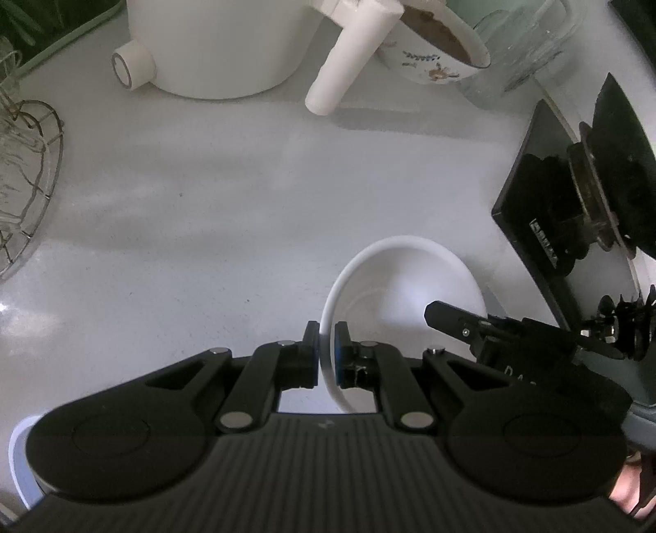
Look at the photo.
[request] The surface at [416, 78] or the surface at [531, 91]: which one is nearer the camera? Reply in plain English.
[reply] The surface at [416, 78] is closest.
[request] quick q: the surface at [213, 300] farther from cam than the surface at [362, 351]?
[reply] Yep
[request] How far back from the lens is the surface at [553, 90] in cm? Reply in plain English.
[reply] Approximately 49.9cm.
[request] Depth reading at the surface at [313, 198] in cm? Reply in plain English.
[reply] Approximately 22.7cm.
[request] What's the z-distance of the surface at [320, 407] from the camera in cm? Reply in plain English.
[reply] Approximately 19.2cm.
